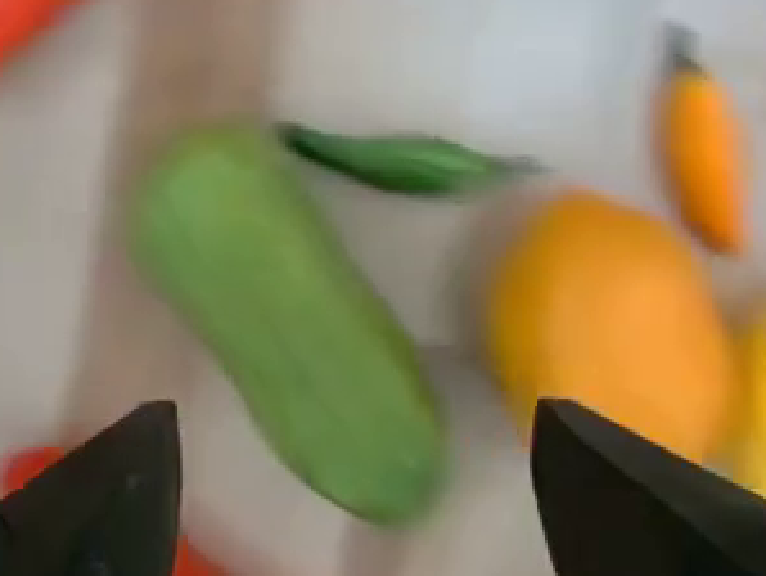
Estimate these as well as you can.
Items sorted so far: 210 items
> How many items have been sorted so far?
210 items
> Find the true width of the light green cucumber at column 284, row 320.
41mm wide.
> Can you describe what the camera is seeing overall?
A blurry view looks down on a pale surface with several colourful items that look like vegetables or fruit. There is a thick green one, a slim dark green one, a large rounded orange one and a small orange one with a dark tip, with bits of red and yellow at the edges. Two dark gripper fingers reach in from the bottom.
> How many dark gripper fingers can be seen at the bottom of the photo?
There are two dark gripper fingers.
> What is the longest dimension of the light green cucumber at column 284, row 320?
Around 111mm long.
